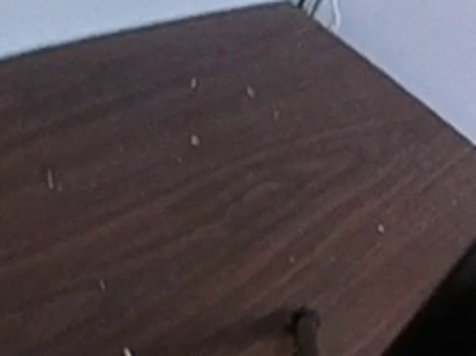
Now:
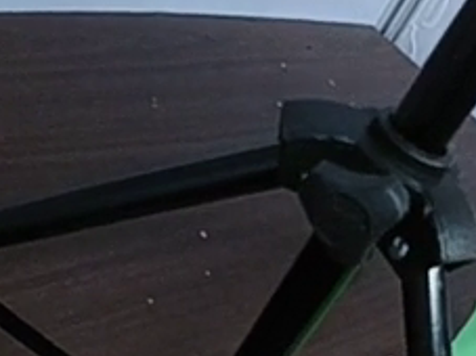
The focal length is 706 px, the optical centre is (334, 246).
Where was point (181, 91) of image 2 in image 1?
[79, 154]
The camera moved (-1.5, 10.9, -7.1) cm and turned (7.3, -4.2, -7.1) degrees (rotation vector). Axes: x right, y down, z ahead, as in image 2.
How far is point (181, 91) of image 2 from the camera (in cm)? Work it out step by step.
Match in image 1: (79, 154)
Lens distortion: too large to triangulate
Estimated depth ≈ 58.7 cm
